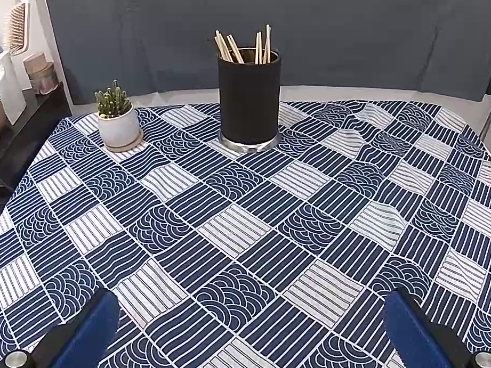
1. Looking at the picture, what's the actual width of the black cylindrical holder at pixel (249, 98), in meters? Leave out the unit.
0.101
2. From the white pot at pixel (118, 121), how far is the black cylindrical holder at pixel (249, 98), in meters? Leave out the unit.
0.237
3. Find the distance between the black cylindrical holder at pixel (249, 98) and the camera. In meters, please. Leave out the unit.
0.512
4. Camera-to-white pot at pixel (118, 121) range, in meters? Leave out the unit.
0.540
